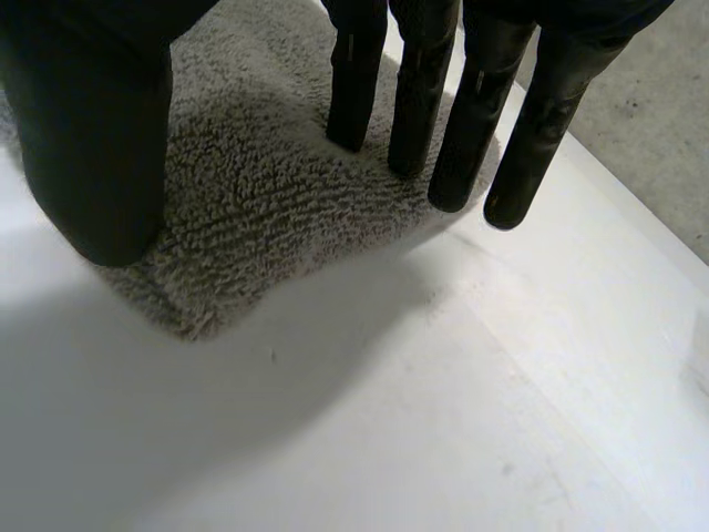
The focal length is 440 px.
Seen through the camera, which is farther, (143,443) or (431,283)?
(431,283)

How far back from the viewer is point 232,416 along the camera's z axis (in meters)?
0.112

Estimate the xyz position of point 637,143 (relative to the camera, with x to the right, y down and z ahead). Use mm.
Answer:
(391, -162, 590)

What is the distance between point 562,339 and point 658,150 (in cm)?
50.3

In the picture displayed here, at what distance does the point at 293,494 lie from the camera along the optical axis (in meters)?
0.107

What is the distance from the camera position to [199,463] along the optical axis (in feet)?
0.346

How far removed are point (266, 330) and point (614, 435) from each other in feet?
0.554

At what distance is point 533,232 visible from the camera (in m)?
0.294

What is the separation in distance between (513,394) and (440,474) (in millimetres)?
59

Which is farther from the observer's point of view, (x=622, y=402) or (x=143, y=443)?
(x=622, y=402)

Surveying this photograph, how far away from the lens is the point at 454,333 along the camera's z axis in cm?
18.0

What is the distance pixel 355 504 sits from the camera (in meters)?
0.113

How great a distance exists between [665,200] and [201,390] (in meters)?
0.676

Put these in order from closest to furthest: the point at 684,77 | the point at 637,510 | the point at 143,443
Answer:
the point at 143,443 → the point at 637,510 → the point at 684,77

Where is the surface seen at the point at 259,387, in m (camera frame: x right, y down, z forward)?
(-0.025, 0.035, 0.122)

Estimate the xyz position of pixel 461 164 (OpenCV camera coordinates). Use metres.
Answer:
(0.035, -0.031, 0.137)

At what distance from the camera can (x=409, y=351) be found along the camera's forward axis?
0.159 metres

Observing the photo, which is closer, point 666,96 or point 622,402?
point 622,402

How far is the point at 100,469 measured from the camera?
97 mm

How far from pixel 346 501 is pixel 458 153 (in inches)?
4.10

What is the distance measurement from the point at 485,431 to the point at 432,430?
26 mm

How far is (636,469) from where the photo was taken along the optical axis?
18.9 cm

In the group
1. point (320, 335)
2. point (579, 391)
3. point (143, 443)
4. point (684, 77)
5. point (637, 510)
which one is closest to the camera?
point (143, 443)
